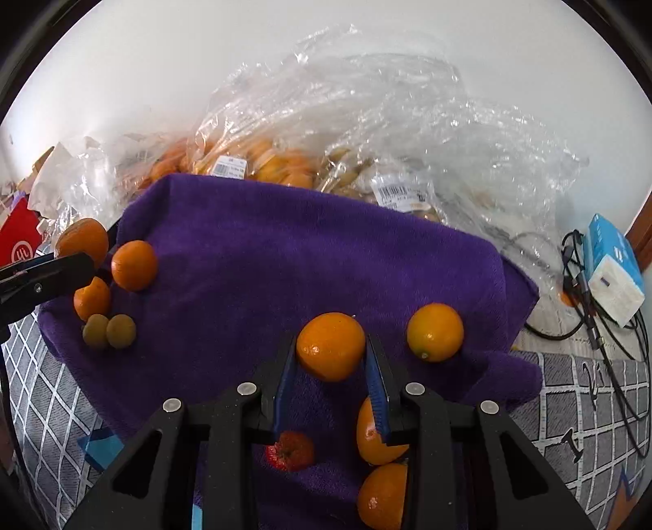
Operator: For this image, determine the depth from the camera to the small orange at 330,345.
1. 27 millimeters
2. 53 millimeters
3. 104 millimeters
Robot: 3
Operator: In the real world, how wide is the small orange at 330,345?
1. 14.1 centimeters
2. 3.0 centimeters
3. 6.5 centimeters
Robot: 2
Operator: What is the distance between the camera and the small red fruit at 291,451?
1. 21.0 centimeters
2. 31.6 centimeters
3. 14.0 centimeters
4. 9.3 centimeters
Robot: 4
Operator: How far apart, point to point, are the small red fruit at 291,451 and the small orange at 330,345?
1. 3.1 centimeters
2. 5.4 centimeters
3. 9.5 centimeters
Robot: 2
